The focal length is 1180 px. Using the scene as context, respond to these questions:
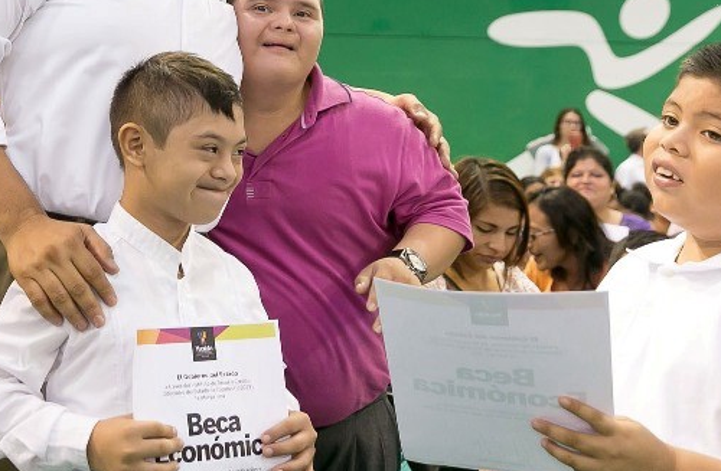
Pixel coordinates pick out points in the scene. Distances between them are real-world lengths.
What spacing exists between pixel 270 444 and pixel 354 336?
36cm

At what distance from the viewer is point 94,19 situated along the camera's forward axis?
1797 mm

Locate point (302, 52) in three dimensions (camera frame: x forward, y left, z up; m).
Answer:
(1.96, 0.10, 0.31)

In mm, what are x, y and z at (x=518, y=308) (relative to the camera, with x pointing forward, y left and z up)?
(1361, -176, -82)

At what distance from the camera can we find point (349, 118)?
2.02 metres

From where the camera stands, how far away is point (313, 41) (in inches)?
78.2

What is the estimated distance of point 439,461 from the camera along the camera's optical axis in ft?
5.07

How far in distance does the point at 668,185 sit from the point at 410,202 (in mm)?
586

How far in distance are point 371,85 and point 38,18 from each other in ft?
31.6

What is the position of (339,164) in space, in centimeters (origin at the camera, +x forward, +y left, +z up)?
(198, 4, 12)

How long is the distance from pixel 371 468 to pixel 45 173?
717mm

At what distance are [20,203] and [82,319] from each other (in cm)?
19

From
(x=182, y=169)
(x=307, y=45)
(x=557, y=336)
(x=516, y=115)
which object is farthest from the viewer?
(x=516, y=115)

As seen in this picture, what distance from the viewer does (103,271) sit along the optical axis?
163cm

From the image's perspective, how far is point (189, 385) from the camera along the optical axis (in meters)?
1.61

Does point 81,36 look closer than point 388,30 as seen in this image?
Yes

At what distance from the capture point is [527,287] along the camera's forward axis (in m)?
3.69

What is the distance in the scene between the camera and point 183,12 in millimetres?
1885

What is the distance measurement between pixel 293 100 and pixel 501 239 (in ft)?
5.53

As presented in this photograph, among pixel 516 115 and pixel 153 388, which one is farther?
pixel 516 115

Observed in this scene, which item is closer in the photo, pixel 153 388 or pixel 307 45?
pixel 153 388

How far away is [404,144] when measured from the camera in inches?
81.6

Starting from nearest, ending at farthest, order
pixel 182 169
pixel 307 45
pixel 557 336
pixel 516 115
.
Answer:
pixel 557 336, pixel 182 169, pixel 307 45, pixel 516 115
